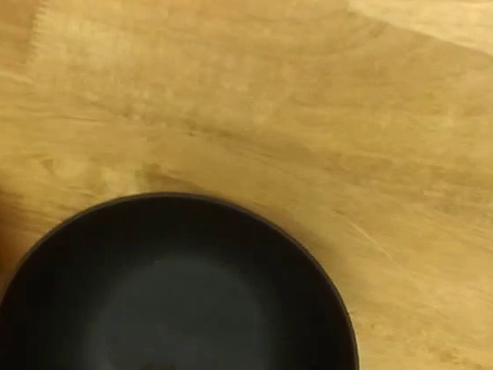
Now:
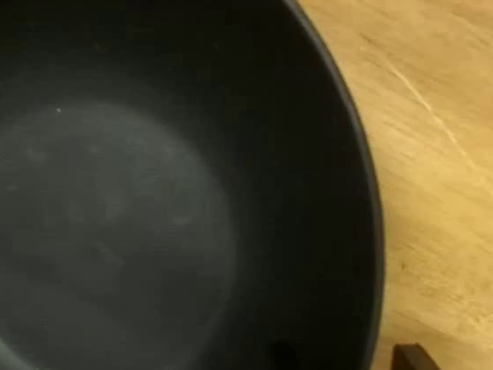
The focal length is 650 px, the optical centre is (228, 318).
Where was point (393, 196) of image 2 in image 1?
[361, 290]
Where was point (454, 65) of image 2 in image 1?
[385, 219]
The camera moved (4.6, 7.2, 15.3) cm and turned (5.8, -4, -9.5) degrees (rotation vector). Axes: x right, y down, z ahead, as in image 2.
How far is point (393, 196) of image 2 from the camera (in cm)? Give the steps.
In image 1: (361, 290)
Lens distortion: small
With the camera's turn undone = (361, 290) rotated by (-5.8, 4, 9.5) degrees = (407, 382)
Disparity in y = 382 - 196 = 186 px
Pixels from centre = 382 - 318 = 64 px
Depth = (focal length * move down - pixels from centre * move ahead) / disparity = (650 * 7.2 - 64 * 15.3) / 186 = (4680 - 979.2) / 186 = 3700.8 / 186 = 19.9 cm
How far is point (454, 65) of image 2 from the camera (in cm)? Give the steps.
In image 1: (385, 219)
Lens distortion: small
With the camera's turn undone = (385, 219) rotated by (-5.8, 4, 9.5) degrees = (441, 315)
Disparity in y = 315 - 65 = 250 px
Pixels from centre = 315 - 318 = -3 px
Depth = (focal length * move down - pixels from centre * move ahead) / disparity = (650 * 7.2 - (-3) * 15.3) / 250 = (4680 - (-45.9)) / 250 = 4725.9 / 250 = 18.9 cm
